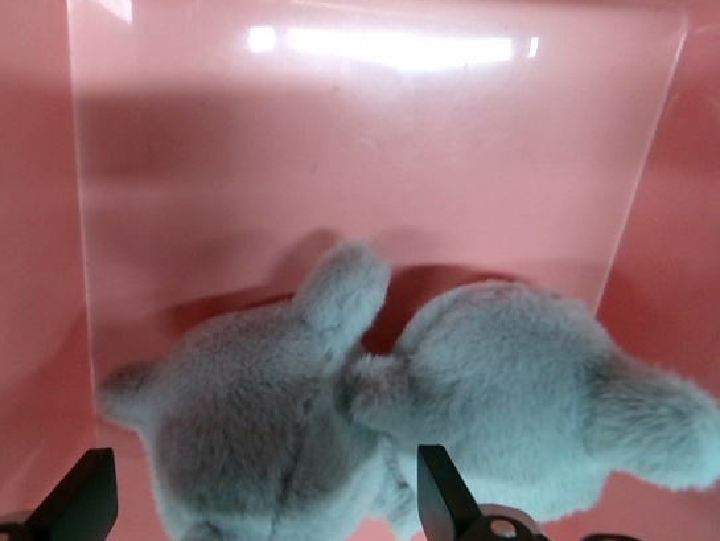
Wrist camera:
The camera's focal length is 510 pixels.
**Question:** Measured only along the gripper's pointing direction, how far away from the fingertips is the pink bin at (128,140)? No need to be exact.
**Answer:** about 4 cm

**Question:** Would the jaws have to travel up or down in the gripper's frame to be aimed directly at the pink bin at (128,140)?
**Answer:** up

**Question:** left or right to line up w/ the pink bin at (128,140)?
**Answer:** left

